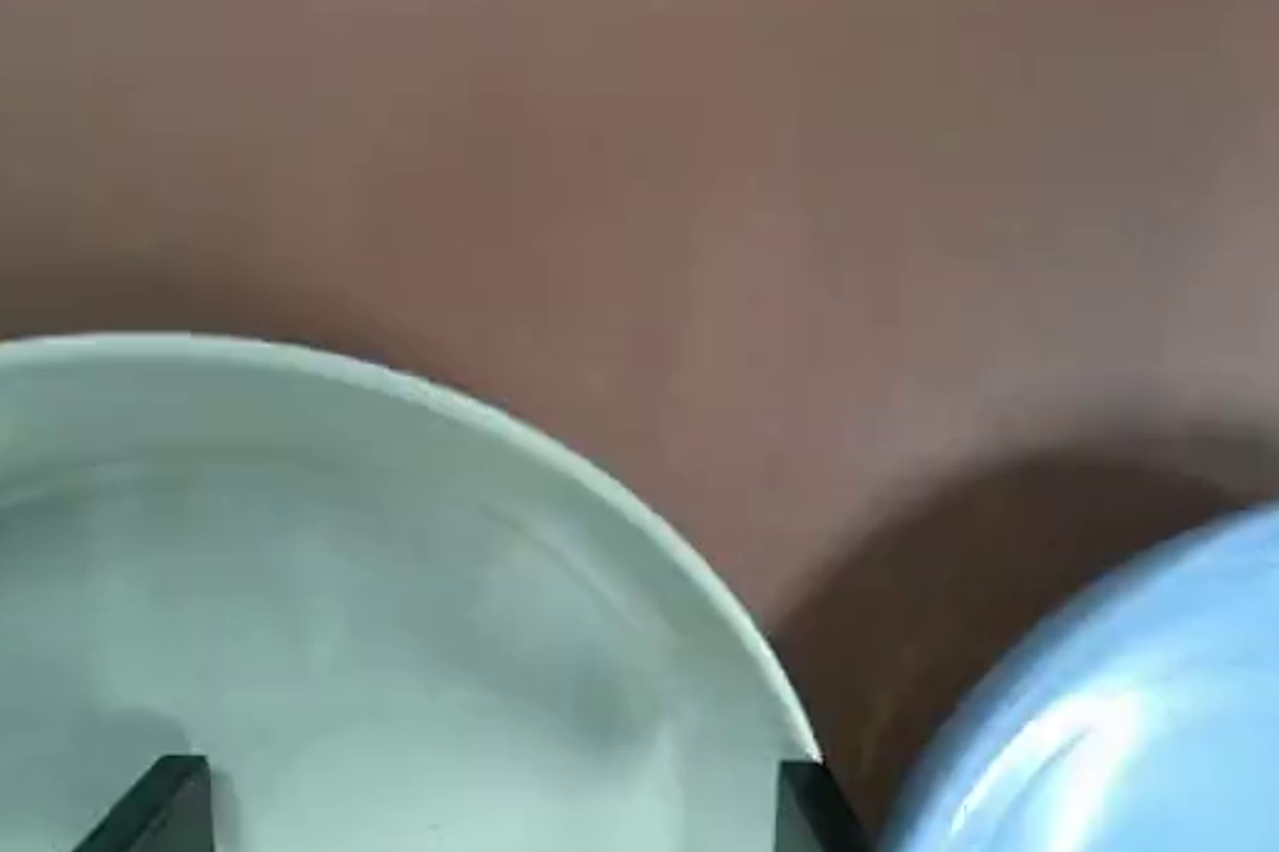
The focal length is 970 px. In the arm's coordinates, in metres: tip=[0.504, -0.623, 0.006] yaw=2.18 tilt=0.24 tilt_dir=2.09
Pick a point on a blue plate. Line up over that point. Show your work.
Blue plate: at (1138, 771)
Going straight down, the gripper lands at: (501, 773)
Error right in the image ≈ 0.120 m
Error up in the image ≈ -0.012 m
Image right, in the arm's axes = (cos(yaw), sin(yaw)) = (cos(2.18), sin(2.18)) = (-0.572, 0.820)
Image up, in the arm's axes = (-sin(yaw), cos(yaw)) = (-0.820, -0.572)
Move = error right * image right + error up * image up = 0.120 * (-0.572, 0.820) + (-0.012) * (-0.820, -0.572) = (-0.059, 0.105) m
Goal = tip + move = (0.504, -0.623) + (-0.059, 0.105) = (0.445, -0.518) m
Distance to move = sqrt((-0.059)^2 + 0.105^2) = 0.120 m
Lined up before moving (within 0.02 m)? 0.120 >= 0.02, so no
